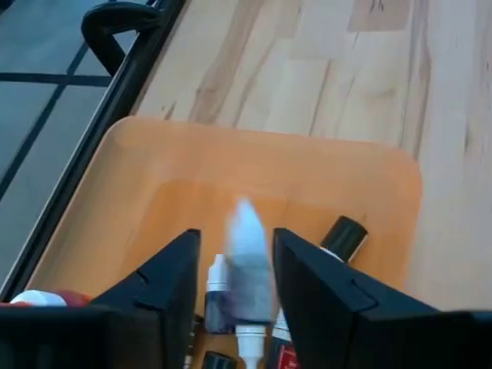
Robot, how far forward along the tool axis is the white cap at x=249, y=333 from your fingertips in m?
0.048 m.
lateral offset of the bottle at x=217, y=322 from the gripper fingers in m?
Left 0.004 m.
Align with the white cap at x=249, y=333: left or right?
Right.
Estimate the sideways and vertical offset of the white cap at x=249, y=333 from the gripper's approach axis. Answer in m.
Right 0.013 m; down 0.083 m.
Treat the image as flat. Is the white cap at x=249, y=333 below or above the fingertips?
Below.
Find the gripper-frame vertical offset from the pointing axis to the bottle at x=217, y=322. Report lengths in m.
Down 0.082 m.
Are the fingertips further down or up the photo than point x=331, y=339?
Up.
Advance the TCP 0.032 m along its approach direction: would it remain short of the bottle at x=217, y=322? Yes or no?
Yes.
